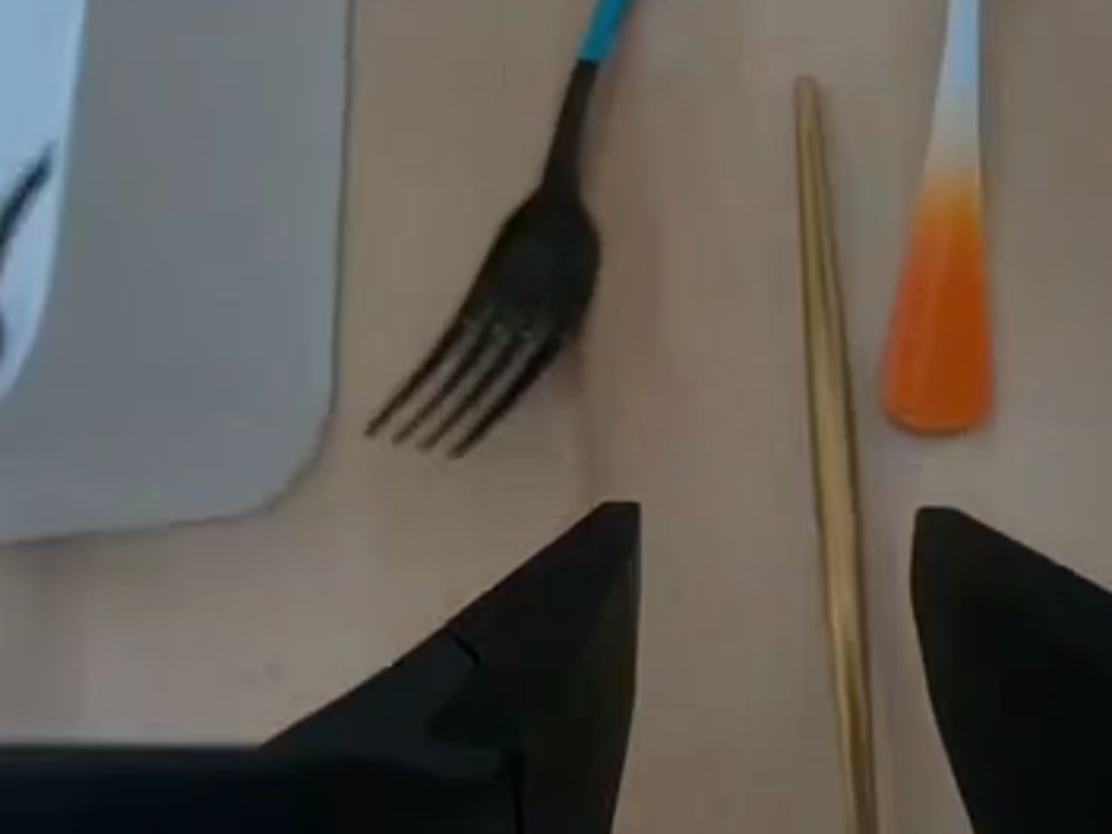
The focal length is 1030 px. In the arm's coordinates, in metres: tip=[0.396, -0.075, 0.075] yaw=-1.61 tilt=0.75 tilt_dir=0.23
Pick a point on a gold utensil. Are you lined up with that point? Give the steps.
Gold utensil: at (845, 535)
Spot straight below the gripper: (868, 652)
Error right in the image: about -0.003 m
Error up in the image: about 0.021 m
Image right, in the arm's axes = (cos(yaw), sin(yaw)) = (cos(-1.61), sin(-1.61)) = (-0.039, -0.999)
Image up, in the arm's axes = (-sin(yaw), cos(yaw)) = (0.999, -0.039)
Move = error right * image right + error up * image up = -0.003 * (-0.039, -0.999) + 0.021 * (0.999, -0.039) = (0.021, 0.002) m
Target = tip + move = (0.396, -0.075) + (0.021, 0.002) = (0.417, -0.073) m
Length of the move = sqrt(0.021^2 + 0.002^2) = 0.021 m
Lined up (within 0.02 m)? 0.021 >= 0.02, so no
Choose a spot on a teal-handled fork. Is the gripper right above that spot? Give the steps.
Teal-handled fork: at (522, 311)
Spot straight below the gripper: (868, 652)
Error right in the image: about -0.066 m
Error up in the image: about 0.069 m
Image right, in the arm's axes = (cos(yaw), sin(yaw)) = (cos(-1.61), sin(-1.61)) = (-0.039, -0.999)
Image up, in the arm's axes = (-sin(yaw), cos(yaw)) = (0.999, -0.039)
Move = error right * image right + error up * image up = -0.066 * (-0.039, -0.999) + 0.069 * (0.999, -0.039) = (0.072, 0.063) m
Target = tip + move = (0.396, -0.075) + (0.072, 0.063) = (0.468, -0.012) m
Length of the move = sqrt(0.072^2 + 0.063^2) = 0.096 m
Lined up (within 0.02 m)? 0.096 >= 0.02, so no
